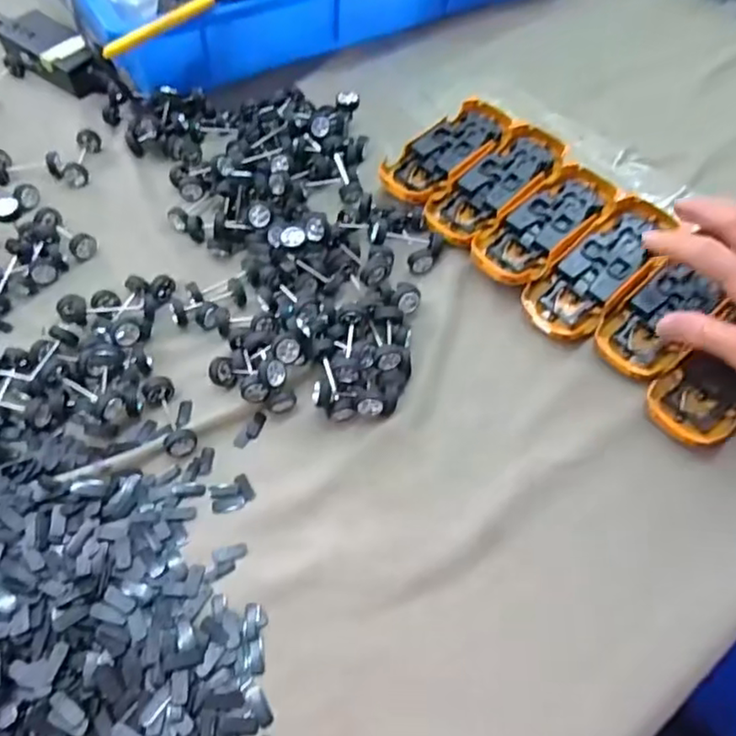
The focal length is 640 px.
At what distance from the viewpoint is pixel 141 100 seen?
55.1 centimetres

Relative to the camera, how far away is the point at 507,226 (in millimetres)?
490

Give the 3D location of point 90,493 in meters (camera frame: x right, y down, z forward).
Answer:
(-0.168, 0.076, 0.386)

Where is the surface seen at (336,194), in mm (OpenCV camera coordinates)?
(-26, -145, 533)

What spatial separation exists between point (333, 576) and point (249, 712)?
80 mm

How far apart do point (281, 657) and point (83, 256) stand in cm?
33.4

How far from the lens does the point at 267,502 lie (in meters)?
0.393

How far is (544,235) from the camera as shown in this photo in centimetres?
48.0

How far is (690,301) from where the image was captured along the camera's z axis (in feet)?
1.466

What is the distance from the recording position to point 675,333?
406 mm

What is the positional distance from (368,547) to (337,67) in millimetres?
458

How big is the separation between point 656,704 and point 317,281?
0.336 metres

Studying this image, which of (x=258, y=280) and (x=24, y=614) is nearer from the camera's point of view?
(x=24, y=614)

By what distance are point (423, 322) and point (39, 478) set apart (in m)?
0.271

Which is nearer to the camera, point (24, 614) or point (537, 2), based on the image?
point (24, 614)

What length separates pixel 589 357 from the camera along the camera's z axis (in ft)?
1.464

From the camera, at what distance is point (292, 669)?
338 millimetres

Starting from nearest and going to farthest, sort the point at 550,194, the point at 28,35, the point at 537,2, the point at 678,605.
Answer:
the point at 678,605 → the point at 550,194 → the point at 28,35 → the point at 537,2

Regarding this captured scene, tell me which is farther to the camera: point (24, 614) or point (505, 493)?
point (505, 493)

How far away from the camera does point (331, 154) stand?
1.759ft

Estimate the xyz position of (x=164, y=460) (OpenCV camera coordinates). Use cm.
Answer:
(-12.9, 5.9, 40.5)

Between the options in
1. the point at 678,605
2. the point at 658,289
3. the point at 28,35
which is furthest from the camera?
the point at 28,35
